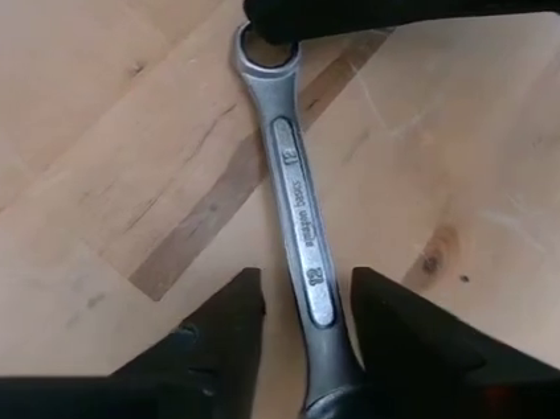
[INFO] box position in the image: not found
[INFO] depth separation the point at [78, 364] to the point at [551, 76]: 38 millimetres
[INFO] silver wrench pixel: [298, 200]
